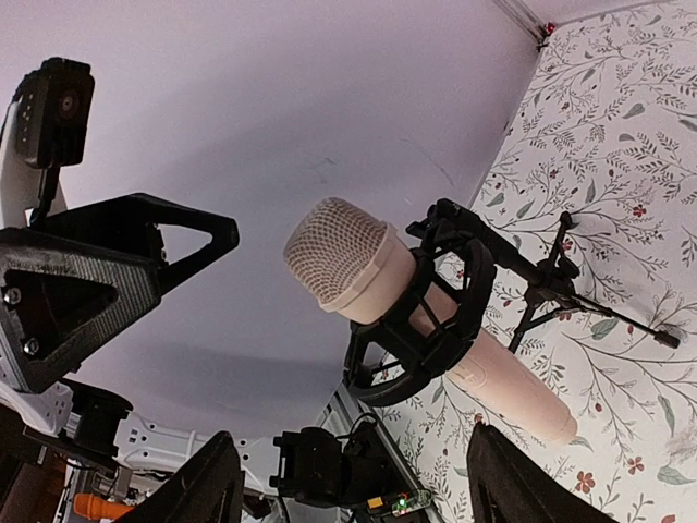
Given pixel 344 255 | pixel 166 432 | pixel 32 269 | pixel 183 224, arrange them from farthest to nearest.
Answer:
pixel 166 432
pixel 183 224
pixel 344 255
pixel 32 269

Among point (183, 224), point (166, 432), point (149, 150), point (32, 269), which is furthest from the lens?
point (149, 150)

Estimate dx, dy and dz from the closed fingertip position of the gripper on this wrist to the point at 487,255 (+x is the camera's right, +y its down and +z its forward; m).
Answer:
(0.059, -0.054, 0.063)

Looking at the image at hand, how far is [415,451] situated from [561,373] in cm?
20.7

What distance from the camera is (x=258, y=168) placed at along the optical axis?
49.9cm

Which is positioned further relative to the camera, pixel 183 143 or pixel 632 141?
pixel 183 143

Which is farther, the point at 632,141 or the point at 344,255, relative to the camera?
the point at 632,141

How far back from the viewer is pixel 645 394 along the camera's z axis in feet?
0.707

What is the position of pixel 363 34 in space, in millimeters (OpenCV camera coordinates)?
(19, -337, 488)

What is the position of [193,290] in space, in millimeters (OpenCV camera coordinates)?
(-231, 45, 514)

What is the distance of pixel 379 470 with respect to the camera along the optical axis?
40.9cm

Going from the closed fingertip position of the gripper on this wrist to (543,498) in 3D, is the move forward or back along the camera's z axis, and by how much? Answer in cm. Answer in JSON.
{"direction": "back", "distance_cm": 3.7}

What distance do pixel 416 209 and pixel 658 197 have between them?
1.228ft

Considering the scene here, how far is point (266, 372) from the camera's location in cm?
58.3

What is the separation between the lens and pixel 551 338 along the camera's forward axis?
0.323 metres

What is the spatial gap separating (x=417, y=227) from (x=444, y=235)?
0.122 feet

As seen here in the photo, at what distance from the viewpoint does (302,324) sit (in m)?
0.581

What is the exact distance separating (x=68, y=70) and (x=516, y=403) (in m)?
0.298

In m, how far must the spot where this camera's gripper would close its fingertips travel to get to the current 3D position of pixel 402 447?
0.390

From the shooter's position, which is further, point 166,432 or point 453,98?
point 453,98

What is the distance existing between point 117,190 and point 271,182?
0.224 m

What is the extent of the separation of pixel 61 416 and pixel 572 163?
0.655m

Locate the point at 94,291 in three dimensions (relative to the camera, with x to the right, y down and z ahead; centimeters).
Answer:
(-9.7, 1.2, 11.7)

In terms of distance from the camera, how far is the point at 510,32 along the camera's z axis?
1.829 ft

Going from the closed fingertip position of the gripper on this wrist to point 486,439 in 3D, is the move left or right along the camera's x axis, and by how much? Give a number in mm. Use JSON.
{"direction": "right", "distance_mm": 35}

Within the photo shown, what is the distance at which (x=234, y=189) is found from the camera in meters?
0.496

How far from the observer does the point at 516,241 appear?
0.422m
